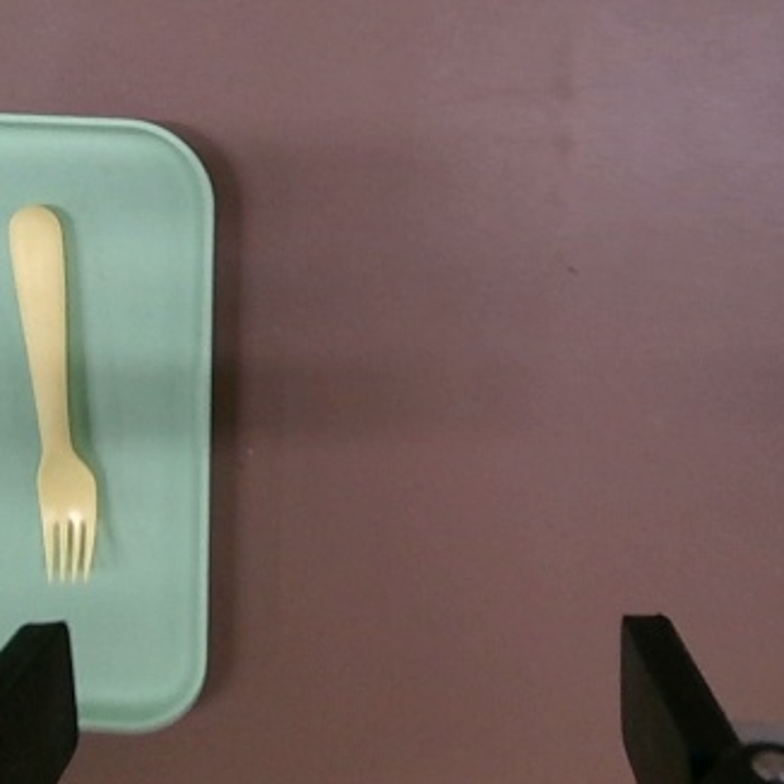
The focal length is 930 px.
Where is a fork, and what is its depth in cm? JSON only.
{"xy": [63, 482], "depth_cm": 39.5}
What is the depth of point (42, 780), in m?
0.14
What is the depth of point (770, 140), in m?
0.37
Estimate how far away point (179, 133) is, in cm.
37.7
